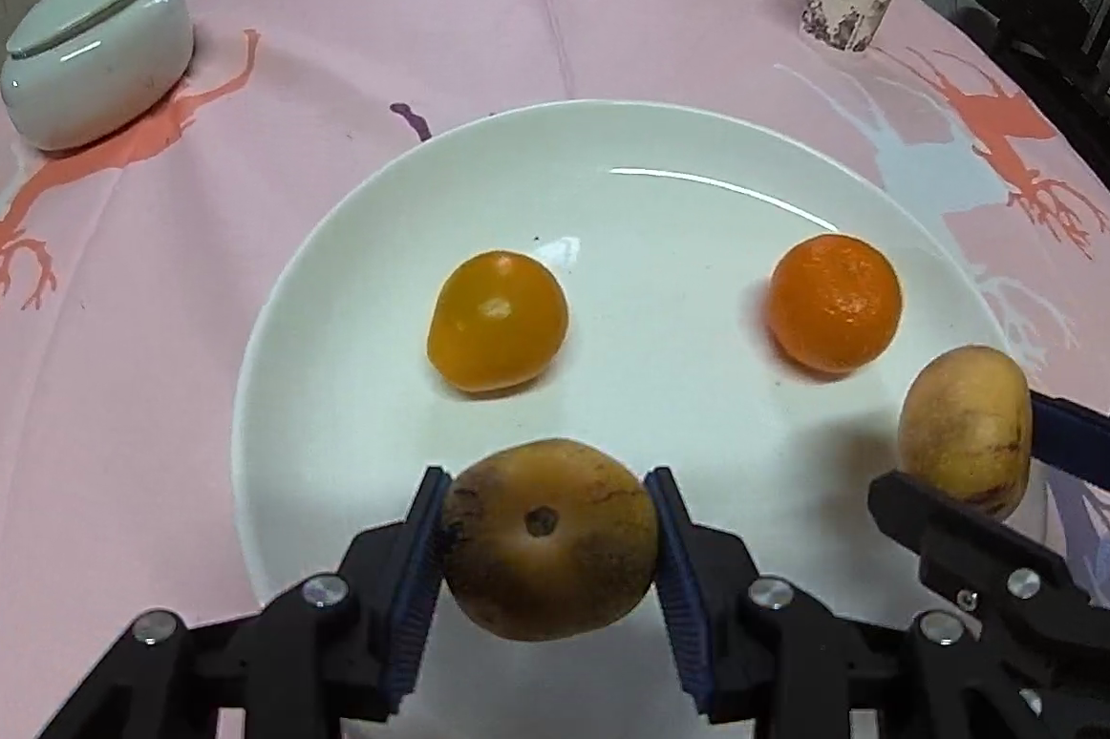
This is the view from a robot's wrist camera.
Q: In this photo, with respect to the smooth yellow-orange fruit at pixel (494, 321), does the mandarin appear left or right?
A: right
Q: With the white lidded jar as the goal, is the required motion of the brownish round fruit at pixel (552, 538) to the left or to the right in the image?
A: left
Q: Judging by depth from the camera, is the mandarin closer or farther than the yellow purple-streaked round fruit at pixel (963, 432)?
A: farther
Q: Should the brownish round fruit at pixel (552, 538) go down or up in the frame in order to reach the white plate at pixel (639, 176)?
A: up
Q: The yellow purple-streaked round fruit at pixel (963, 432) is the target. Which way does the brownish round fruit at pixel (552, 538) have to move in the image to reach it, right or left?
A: right
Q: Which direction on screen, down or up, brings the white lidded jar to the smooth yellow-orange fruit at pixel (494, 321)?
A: down
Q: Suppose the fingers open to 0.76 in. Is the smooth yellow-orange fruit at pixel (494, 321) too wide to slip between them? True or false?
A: True.
